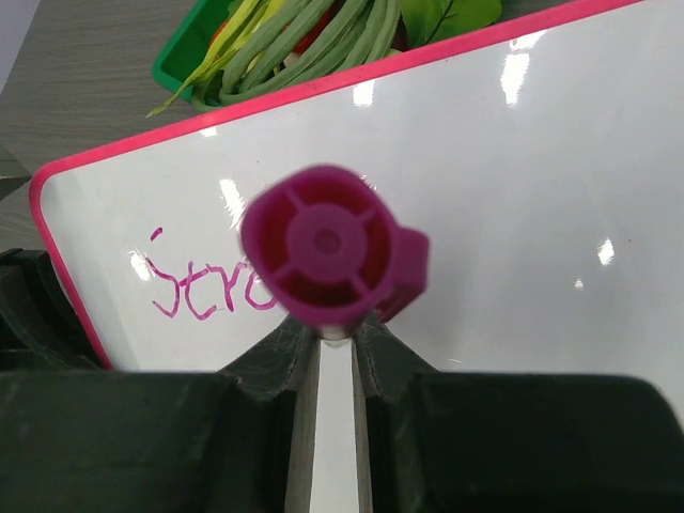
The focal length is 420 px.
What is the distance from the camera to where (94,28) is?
1.760 ft

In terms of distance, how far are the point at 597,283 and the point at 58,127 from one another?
0.591m

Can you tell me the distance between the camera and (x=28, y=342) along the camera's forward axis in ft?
0.649

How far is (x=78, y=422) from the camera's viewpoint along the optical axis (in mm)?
32

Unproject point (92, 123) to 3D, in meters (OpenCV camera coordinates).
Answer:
(-0.295, -0.156, 0.486)

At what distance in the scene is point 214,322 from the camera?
0.206 m

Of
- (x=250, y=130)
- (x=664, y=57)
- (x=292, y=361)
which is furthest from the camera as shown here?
(x=250, y=130)

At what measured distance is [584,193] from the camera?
6.00 inches

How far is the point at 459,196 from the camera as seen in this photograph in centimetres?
16.3

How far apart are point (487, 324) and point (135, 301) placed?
0.563 ft

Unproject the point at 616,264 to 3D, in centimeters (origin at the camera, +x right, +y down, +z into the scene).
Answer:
(10.2, 0.3, 15.6)

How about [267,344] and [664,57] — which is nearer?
[267,344]

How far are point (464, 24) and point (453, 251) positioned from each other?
167mm

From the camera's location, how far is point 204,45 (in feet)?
1.288

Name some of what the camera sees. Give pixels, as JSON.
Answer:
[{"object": "magenta marker", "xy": [326, 251]}]

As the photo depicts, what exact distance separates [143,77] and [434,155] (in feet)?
1.452

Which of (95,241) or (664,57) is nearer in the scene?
(664,57)

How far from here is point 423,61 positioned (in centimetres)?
15.2
